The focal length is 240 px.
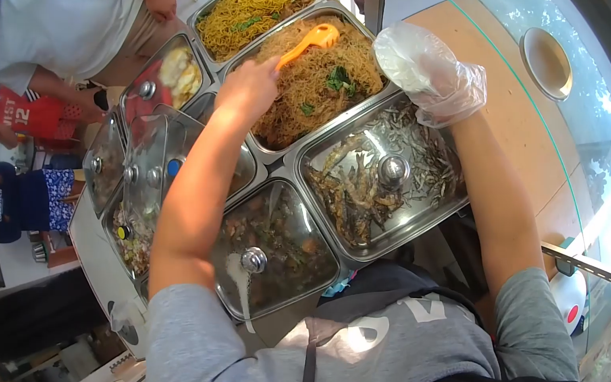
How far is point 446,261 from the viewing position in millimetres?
1083

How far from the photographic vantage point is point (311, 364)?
182 mm

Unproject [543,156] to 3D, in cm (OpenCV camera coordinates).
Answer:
(61.5, -9.5, 39.8)

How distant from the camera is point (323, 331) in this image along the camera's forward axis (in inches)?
8.60

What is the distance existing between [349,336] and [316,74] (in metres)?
0.40

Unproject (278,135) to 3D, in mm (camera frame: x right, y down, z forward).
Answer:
(-54, -110, 474)

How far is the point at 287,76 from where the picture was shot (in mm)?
413

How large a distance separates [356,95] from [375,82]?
47 millimetres

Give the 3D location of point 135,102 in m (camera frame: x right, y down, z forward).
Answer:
(-0.509, -0.262, 0.560)

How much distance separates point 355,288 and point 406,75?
0.39m

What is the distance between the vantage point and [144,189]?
1.720 ft

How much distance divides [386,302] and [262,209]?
0.35 metres

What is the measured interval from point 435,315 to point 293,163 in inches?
14.02

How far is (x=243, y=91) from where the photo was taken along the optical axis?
29.6 cm

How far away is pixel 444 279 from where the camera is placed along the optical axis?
3.594 ft

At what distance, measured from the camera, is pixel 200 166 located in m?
0.27

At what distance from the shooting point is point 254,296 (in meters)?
0.51

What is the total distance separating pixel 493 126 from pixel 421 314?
51.2cm
